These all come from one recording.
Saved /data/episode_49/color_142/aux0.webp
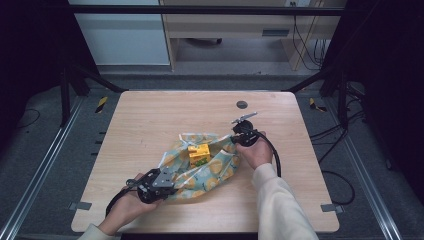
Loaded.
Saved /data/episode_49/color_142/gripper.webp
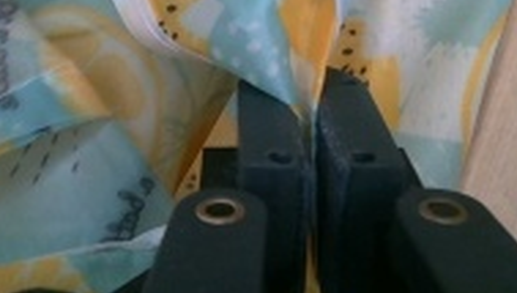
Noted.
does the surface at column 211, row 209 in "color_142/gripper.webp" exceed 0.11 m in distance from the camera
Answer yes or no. no
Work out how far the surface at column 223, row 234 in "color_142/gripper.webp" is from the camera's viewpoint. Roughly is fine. That's 0.07 m.
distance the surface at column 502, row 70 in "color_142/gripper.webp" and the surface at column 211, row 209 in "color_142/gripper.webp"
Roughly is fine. Estimated: 0.10 m.
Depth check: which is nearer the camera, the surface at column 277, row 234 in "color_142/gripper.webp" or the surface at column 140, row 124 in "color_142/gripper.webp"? The surface at column 277, row 234 in "color_142/gripper.webp" sits closer.
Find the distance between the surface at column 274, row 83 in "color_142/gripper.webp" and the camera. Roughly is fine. The camera is 0.09 m from the surface at column 274, row 83 in "color_142/gripper.webp".
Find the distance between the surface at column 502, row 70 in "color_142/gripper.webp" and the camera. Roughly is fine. Roughly 0.14 m.
